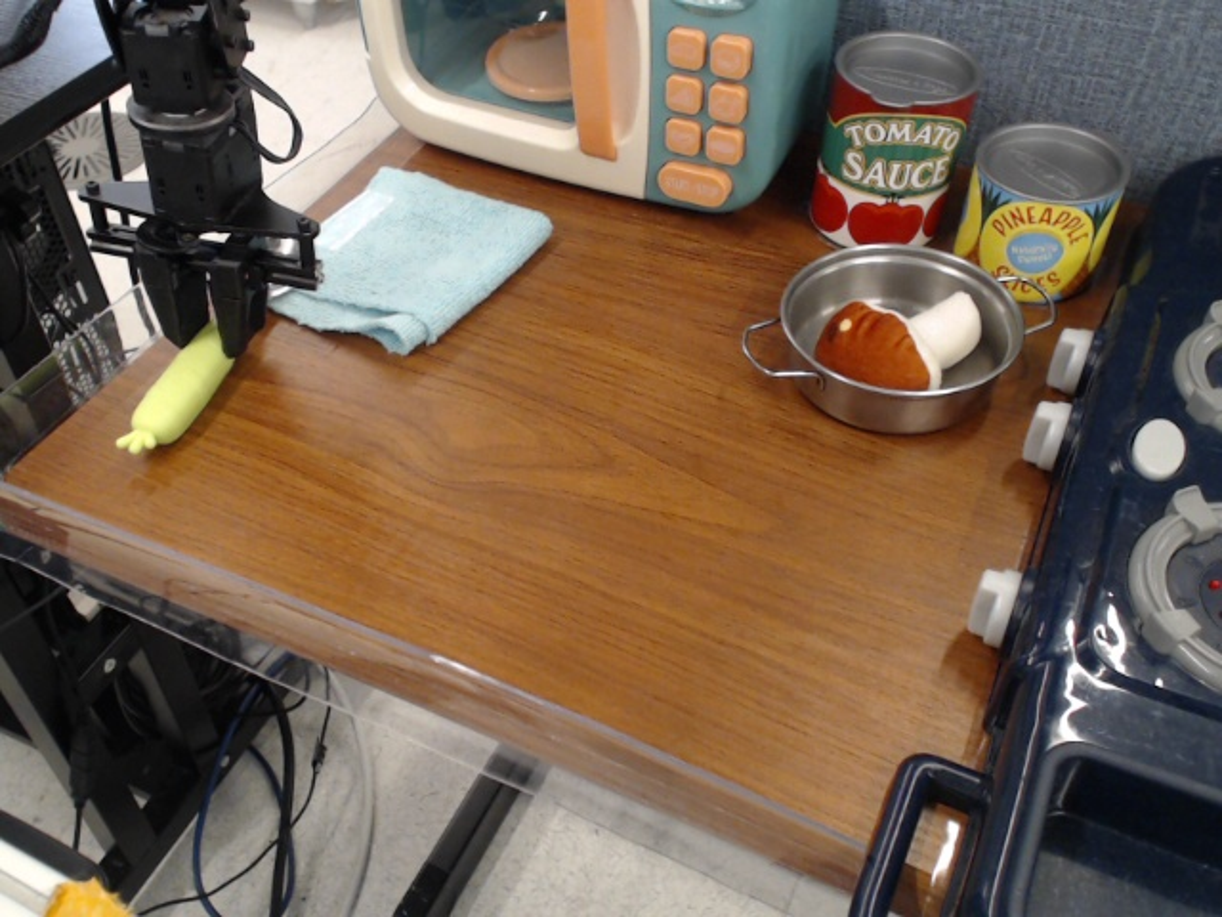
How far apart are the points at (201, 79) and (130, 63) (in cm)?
2.5
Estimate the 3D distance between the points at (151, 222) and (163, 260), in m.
0.020
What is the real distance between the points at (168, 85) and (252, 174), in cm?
6.3
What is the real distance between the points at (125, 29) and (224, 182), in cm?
6.8
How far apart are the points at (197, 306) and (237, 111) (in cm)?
9.5
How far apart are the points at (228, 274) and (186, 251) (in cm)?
2.5
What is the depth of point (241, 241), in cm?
48.4
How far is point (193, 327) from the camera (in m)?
0.520
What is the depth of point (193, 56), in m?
0.427
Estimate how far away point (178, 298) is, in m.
0.501
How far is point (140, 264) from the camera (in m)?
0.486
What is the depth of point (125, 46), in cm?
42.6
